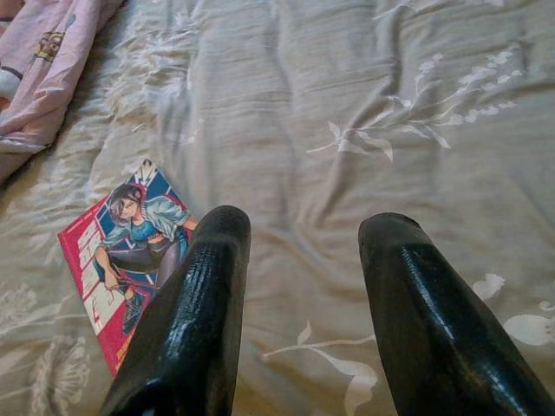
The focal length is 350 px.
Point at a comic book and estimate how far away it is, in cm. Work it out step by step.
Pixel: (124, 247)
Opposite edges: (85, 305), (191, 215)
Span in the image = sqrt((191 - 85)^2 + (305 - 215)^2) = 139 px
Physical span ≈ 14.2 cm
Depth = focal length * physical span / span in the image = 350 * 14.2 / 139 = 35.8 cm
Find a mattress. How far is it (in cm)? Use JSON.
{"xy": [315, 116], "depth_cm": 41.7}
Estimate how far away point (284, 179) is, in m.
0.380
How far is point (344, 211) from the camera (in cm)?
34.1
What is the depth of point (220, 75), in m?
0.507
